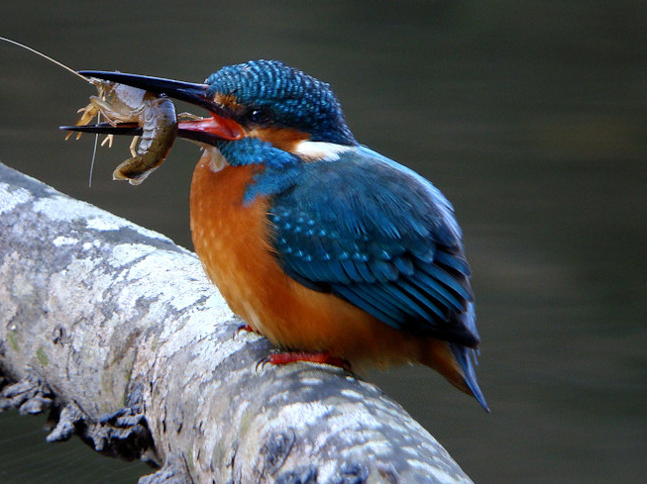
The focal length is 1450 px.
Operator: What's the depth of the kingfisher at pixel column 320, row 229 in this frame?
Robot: about 40 cm
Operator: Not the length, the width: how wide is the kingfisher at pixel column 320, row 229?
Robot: about 6 cm
